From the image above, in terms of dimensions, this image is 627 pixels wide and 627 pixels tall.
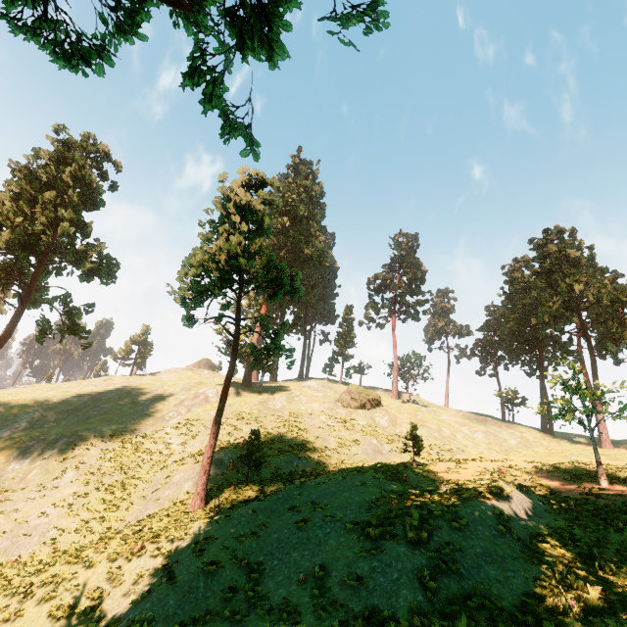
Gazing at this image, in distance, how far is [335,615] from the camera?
8703 mm

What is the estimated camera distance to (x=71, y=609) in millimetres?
12328

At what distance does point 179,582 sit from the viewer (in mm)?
11680

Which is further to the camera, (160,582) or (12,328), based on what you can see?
(12,328)

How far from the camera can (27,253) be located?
95.5 ft

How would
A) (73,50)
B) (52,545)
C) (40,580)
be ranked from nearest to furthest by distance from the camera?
(73,50) < (40,580) < (52,545)

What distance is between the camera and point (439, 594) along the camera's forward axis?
8.69 metres

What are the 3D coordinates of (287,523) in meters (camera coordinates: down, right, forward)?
(9.28, -1.15, 13.84)

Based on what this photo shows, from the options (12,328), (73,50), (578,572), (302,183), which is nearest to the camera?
(73,50)

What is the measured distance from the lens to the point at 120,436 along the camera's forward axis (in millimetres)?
31469

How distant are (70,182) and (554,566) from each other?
44.3 metres

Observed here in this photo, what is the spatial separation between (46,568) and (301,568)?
12.9 metres

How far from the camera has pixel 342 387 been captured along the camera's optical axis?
2077 inches

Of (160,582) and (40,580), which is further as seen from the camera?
(40,580)

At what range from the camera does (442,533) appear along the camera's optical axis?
421 inches

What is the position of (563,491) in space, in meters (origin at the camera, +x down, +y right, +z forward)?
(9.75, 13.72, 17.19)

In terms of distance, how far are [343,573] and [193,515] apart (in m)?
10.4

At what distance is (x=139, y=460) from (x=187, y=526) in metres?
15.9

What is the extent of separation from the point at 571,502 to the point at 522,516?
12.3 feet

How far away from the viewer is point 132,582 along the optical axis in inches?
519

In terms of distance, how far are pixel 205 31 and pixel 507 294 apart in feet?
205

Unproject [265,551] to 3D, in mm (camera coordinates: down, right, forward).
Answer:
(9627, -1925, 12703)

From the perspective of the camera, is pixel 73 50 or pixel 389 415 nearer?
pixel 73 50
